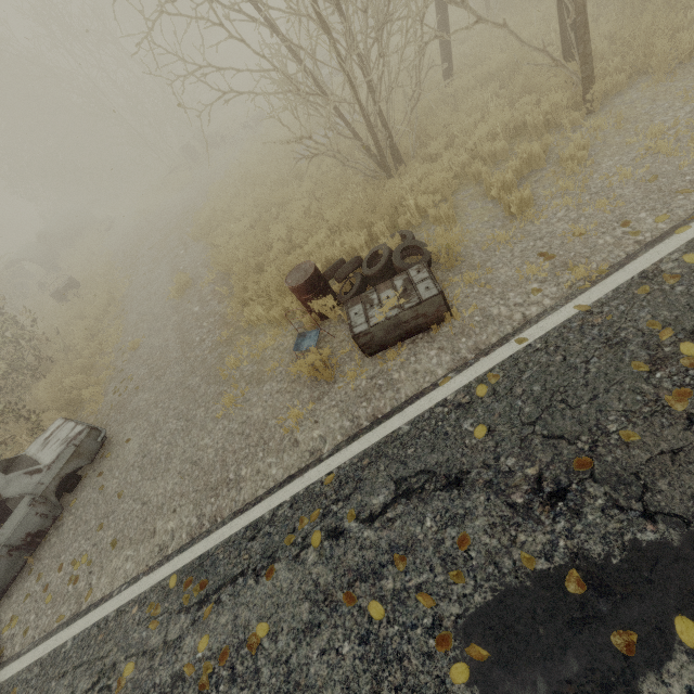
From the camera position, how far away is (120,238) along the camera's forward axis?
67.7 ft

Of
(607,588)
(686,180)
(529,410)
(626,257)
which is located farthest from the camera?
(686,180)

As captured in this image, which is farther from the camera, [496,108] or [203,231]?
[203,231]

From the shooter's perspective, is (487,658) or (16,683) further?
(16,683)

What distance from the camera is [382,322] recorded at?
4.54 m

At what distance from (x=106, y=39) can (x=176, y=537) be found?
2735cm

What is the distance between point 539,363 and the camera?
3.54m

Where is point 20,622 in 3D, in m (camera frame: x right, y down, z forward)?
(-4.87, 4.11, 5.16)

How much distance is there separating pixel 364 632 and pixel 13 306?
79.3 feet

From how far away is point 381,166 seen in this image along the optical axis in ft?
26.2

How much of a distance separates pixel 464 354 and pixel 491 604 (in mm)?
2466

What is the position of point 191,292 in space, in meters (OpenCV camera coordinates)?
(-4.59, -1.62, 10.24)

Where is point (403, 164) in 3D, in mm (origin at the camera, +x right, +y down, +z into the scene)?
(1245, -3997, 7590)

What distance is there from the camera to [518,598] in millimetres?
2510

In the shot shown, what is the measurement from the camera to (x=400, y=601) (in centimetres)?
286

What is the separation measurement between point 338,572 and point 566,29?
8.95 m

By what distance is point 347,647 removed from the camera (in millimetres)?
2836

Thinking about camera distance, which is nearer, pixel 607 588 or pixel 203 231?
pixel 607 588

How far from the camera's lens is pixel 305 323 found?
5938 mm

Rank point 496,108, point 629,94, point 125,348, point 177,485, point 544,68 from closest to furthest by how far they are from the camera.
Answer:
point 177,485 < point 629,94 < point 496,108 < point 544,68 < point 125,348

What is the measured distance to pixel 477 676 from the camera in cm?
237

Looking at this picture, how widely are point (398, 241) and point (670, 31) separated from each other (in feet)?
17.0

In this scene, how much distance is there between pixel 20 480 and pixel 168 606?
164 inches
